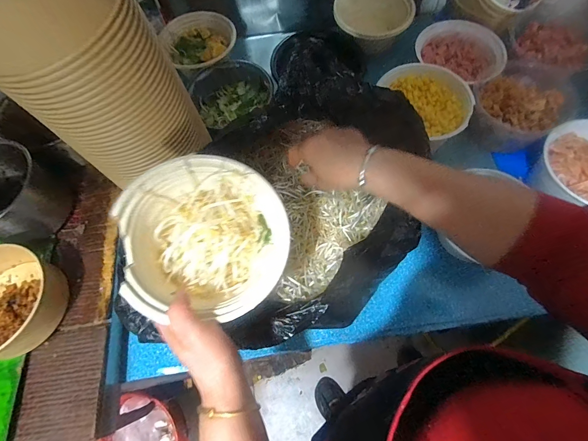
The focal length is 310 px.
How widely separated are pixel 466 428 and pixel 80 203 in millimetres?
640

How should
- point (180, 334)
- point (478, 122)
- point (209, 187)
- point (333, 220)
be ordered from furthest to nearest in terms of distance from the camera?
point (478, 122), point (333, 220), point (209, 187), point (180, 334)

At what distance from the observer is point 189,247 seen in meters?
0.346

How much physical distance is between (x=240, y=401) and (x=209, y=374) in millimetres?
37

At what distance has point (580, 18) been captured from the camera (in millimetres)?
754

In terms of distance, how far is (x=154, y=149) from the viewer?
0.404 metres

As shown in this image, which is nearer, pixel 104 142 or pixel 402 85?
pixel 104 142

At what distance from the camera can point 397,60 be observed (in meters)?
0.603

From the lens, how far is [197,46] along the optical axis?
27.14 inches

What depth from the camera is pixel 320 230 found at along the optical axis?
49.6cm

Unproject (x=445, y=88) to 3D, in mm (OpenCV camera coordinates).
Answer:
(280, -243, 561)

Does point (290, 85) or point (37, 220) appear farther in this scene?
point (290, 85)

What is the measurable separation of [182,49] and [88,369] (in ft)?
2.047

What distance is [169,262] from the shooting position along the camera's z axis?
352 millimetres

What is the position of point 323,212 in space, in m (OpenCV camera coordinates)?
(0.049, -0.012, 0.502)

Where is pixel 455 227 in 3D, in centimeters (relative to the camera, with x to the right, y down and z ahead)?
(15.2, 0.6, 28.7)

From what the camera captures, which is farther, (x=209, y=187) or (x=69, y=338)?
(x=69, y=338)

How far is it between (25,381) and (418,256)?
0.622m

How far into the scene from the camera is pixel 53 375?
0.475 metres

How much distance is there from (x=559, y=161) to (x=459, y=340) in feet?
1.636

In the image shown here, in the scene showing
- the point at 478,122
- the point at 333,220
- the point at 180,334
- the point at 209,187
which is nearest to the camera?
the point at 180,334

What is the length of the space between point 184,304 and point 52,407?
0.345 m

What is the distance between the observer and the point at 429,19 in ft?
2.497
